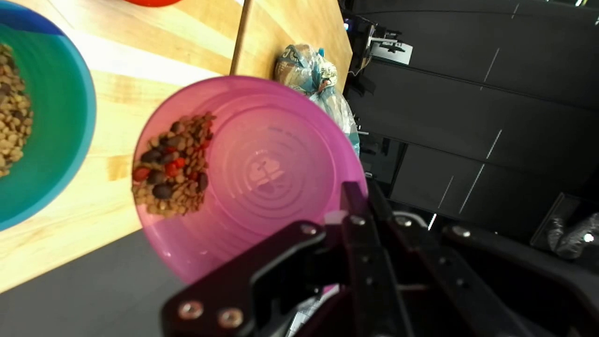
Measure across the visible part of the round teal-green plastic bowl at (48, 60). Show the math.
Physical size ≈ 10.7 cm
Opposite edges: (47, 20), (47, 203)
Apparent size = 203 - 20 = 183 px
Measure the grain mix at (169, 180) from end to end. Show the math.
Physical size ≈ 4.9 cm
Opposite edges: (166, 216), (176, 121)
Apparent size = √((176 - 166)² + (216 - 121)²) = 96 px
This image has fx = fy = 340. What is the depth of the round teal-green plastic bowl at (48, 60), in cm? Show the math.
Depth = focal length · physical size / apparent size = 340 · 10.7 / 183 = 19.9 cm
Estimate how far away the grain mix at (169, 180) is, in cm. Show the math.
Depth = focal length · physical size / apparent size = 340 · 4.9 / 96 = 17.4 cm
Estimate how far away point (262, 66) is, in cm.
63.8
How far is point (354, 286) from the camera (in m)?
0.085
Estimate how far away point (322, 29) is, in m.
1.013
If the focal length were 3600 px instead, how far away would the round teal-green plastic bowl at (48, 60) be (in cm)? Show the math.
Depth = focal length · physical size / apparent size = 3600 · 10.7 / 183 = 210.5 cm
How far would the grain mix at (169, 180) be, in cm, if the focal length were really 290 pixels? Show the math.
Depth = focal length · physical size / apparent size = 290 · 4.9 / 96 = 14.8 cm
